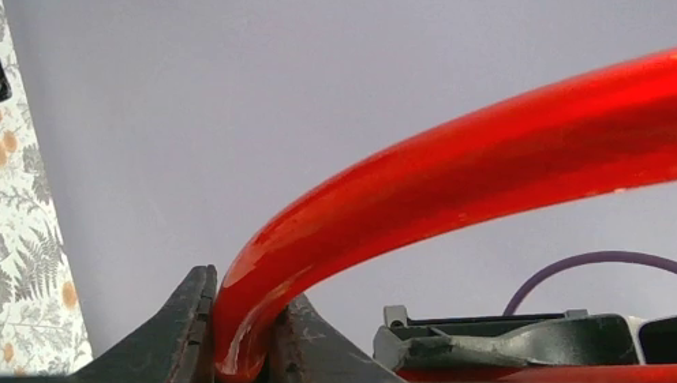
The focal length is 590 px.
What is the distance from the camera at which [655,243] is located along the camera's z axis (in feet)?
2.89

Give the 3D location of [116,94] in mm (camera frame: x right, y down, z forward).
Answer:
(-328, -144, 830)

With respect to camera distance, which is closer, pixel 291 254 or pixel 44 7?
pixel 291 254

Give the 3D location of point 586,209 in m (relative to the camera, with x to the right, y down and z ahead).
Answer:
(0.338, 0.025, 0.873)

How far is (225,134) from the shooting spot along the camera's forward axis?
2.768ft

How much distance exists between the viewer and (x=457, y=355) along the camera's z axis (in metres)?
0.19

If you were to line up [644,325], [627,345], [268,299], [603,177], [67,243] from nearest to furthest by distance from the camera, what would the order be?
[603,177], [268,299], [627,345], [644,325], [67,243]

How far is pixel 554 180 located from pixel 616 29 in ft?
2.84

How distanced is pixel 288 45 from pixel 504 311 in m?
0.49

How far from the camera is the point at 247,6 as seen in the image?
818mm

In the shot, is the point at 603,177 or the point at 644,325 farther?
the point at 644,325

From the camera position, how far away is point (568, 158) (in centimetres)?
6.6

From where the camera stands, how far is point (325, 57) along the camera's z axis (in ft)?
2.73

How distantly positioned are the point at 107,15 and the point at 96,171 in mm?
230

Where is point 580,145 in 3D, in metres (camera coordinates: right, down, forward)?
(0.025, -0.005, 0.065)

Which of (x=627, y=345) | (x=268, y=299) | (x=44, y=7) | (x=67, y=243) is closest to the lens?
(x=268, y=299)

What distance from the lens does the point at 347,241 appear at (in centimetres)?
8.0

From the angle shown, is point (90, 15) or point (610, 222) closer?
point (90, 15)

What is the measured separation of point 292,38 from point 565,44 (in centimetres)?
36.6

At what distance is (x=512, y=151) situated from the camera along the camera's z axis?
67 millimetres

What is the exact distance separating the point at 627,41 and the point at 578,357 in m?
0.71

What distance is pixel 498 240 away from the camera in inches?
34.50

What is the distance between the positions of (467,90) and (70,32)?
22.65 inches
